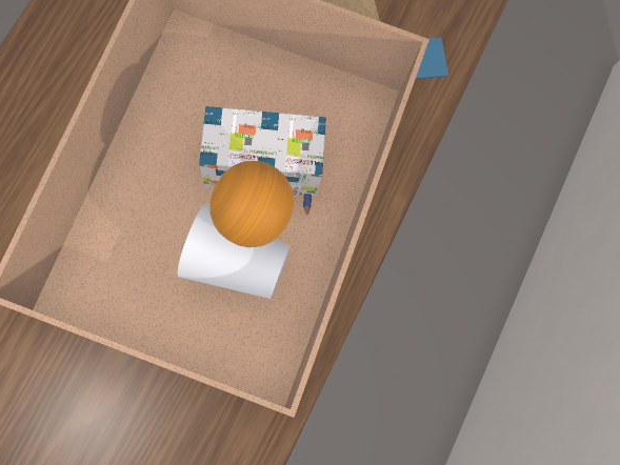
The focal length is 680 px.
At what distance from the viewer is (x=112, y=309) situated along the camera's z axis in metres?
0.727

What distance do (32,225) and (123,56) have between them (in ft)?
0.672

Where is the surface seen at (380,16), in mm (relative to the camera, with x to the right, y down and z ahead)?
(87, -266, 838)

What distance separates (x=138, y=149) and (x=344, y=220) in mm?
249

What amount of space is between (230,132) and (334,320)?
233 mm

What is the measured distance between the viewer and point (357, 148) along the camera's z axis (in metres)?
0.792

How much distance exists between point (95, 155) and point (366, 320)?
2.778ft

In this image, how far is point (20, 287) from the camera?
2.185 ft

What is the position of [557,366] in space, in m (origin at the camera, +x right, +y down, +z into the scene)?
(0.396, 0.215, 1.101)

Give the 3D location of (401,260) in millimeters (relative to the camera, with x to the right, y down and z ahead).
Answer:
(200, 61, 1490)

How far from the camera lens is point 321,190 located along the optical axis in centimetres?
77.7

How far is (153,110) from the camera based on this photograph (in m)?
0.783

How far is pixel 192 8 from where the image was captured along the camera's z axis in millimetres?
799

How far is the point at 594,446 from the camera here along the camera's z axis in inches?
34.27

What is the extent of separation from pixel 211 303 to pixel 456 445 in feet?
2.785

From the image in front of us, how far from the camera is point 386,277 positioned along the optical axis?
1479mm

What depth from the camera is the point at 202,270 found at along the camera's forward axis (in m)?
0.679
